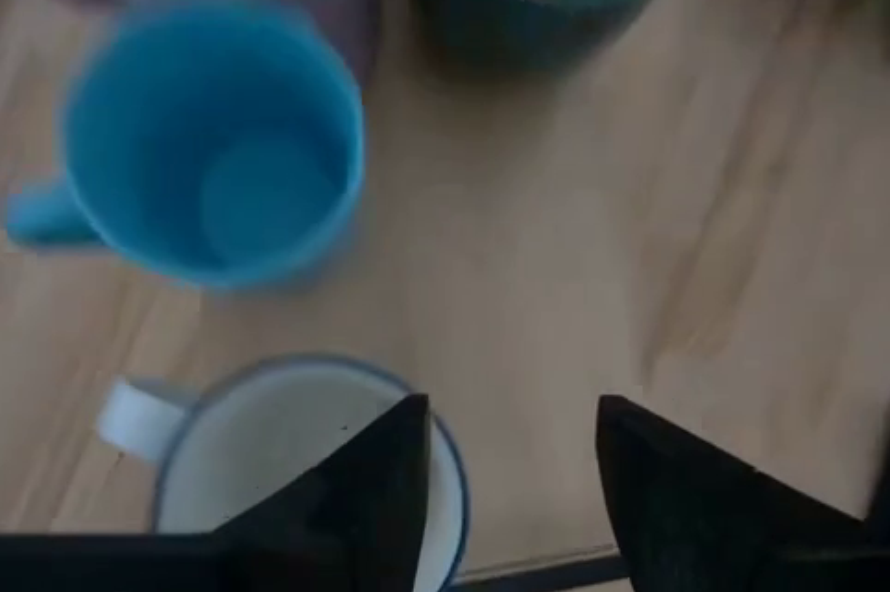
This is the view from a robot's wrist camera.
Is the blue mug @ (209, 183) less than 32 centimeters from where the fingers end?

Yes.

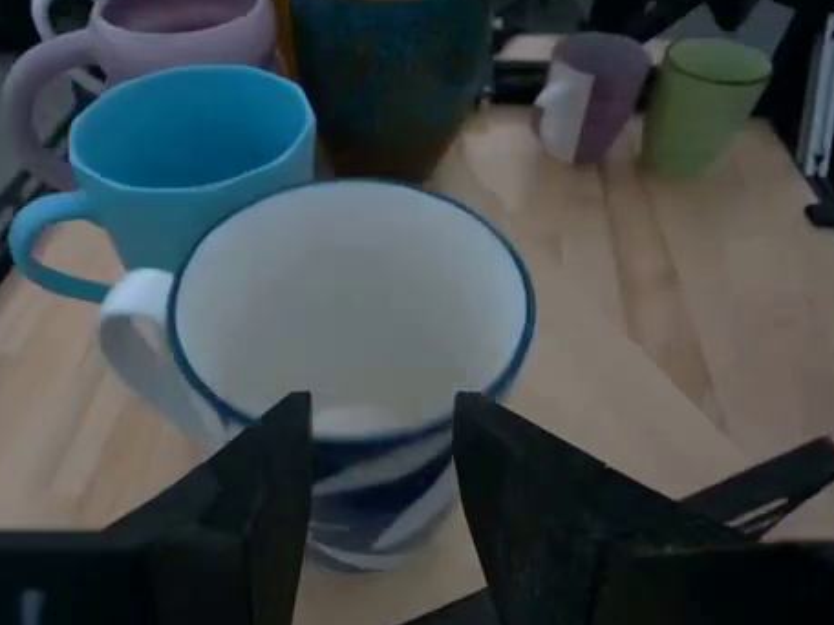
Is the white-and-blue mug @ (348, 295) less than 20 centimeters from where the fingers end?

Yes.

